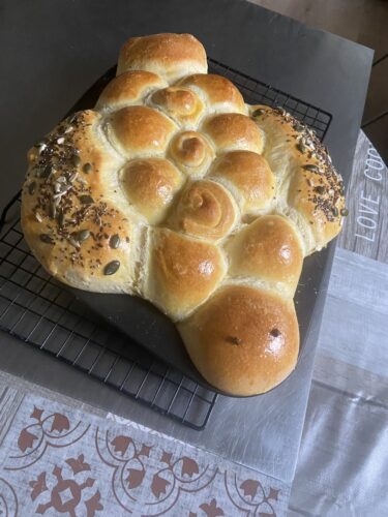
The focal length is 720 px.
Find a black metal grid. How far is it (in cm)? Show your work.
Position in the image: (274, 98)
Edges: (208, 64), (328, 125)
Apparent size = sqrt((328 - 208)**2 + (125 - 64)**2) = 135 px
Actual size ~ 16.1 cm
Depth = focal length * actual size / apparent size = 720 * 16.1 / 135 = 85.9 cm
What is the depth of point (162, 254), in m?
0.59
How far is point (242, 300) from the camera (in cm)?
59.3
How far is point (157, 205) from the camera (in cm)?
60.2
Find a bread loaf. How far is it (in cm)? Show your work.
Position in the image: (186, 208)
Edges: (99, 99), (298, 347)
Apparent size = sqrt((298 - 99)**2 + (347 - 99)**2) = 318 px
Actual size ~ 26.9 cm
Depth = focal length * actual size / apparent size = 720 * 26.9 / 318 = 60.9 cm
